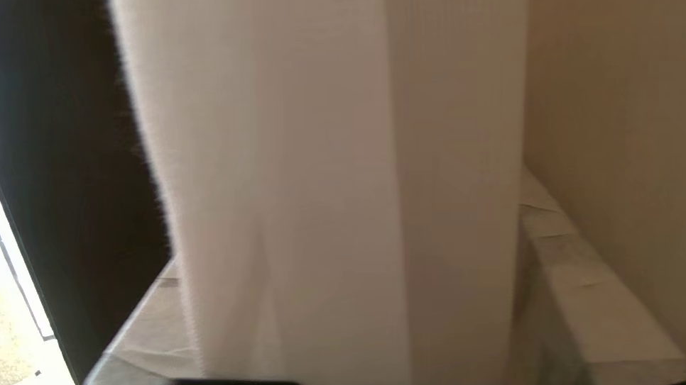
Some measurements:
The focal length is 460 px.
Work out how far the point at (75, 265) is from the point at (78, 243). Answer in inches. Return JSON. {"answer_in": 0.6}
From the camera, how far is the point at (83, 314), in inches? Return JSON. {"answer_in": 11.4}
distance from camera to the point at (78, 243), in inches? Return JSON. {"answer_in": 10.9}
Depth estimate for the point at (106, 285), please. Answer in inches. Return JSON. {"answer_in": 11.4}
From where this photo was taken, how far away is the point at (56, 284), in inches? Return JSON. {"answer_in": 11.0}
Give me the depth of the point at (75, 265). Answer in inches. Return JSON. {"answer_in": 11.0}
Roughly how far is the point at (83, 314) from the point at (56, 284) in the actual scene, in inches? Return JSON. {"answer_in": 1.0}
